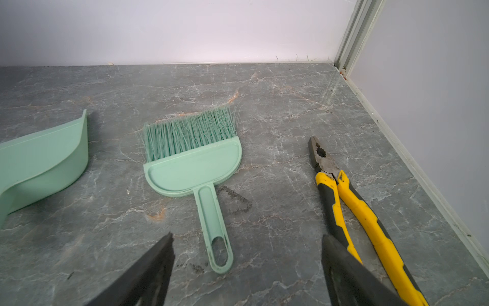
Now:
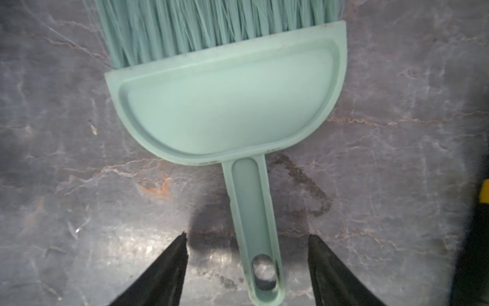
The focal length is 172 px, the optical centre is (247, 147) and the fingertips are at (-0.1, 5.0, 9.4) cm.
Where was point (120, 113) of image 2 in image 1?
[147, 179]
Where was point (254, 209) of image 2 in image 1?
[211, 213]
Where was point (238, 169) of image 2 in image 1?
[201, 193]
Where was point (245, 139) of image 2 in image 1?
[204, 180]
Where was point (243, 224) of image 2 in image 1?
[205, 220]
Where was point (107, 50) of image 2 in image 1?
[143, 159]
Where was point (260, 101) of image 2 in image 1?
[210, 165]
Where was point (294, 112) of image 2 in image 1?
[226, 167]
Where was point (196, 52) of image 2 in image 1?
[183, 152]
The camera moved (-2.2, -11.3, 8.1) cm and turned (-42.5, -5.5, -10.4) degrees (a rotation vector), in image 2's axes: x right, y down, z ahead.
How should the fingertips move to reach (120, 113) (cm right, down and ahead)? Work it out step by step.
Same point in image 1: (147, 179)
Lens distortion: small, but non-square pixels can throw off triangulation
Depth by eye ≈ 8.8 cm
Right of the camera = (x - centre x) × depth / focal length = (120 - 247) × 8.8 / 172 = -6.5 cm
Down from the camera = (y - centre y) × depth / focal length = (113 - 147) × 8.8 / 172 = -1.7 cm
Offset = (right, down, depth) - fingertips = (-6.5, -1.7, 8.8) - (-0.1, 5.0, 9.4) = (-6.4, -6.7, -0.6) cm
Between the fingers? no
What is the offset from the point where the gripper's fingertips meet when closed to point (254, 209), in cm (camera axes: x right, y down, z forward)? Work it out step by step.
Same point in image 1: (211, 213)
Lens distortion: small
Without the rotation = (211, 213) rotated by (42.5, 5.5, 10.4) degrees = (229, 74)
Parallax in y = 74 - 209 = -135 px
Pixels from centre = 74 - 147 = -73 px
Depth = (focal length × move down - pixels from centre × move ahead) / parallax = (172 × (-11.3) - (-73) × 8.1) / (-135) = (-1943.6 - (-591.3)) / (-135) = -1352.3 / (-135) = 10.0 cm
Right of the camera ≈ 0.4 cm
Down from the camera ≈ 3.4 cm
Offset = (right, down, depth) - fingertips = (0.4, 3.4, 10.0) - (-0.1, 5.0, 9.4) = (0.5, -1.6, 0.6) cm
Between the fingers? maybe
